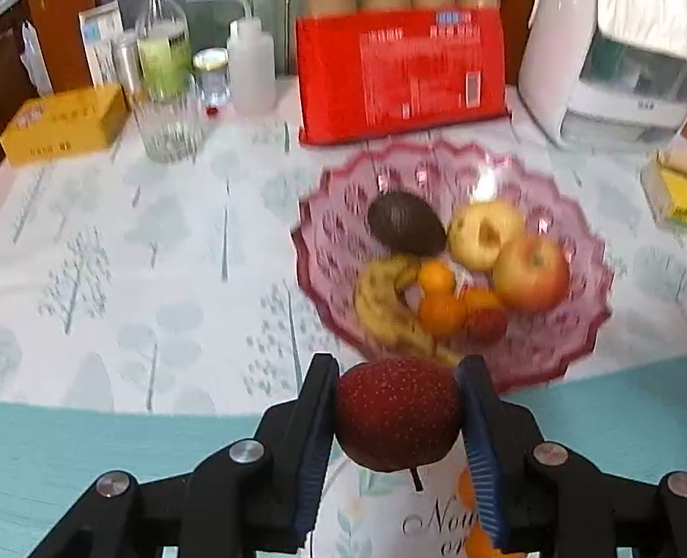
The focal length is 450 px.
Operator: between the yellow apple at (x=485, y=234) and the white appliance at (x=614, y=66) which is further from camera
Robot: The white appliance
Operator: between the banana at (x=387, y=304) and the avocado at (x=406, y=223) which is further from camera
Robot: The avocado
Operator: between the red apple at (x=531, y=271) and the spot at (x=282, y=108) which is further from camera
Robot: The spot at (x=282, y=108)
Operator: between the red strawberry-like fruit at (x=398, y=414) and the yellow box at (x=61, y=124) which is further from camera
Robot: The yellow box
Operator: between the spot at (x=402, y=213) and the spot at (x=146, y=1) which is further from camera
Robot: The spot at (x=146, y=1)
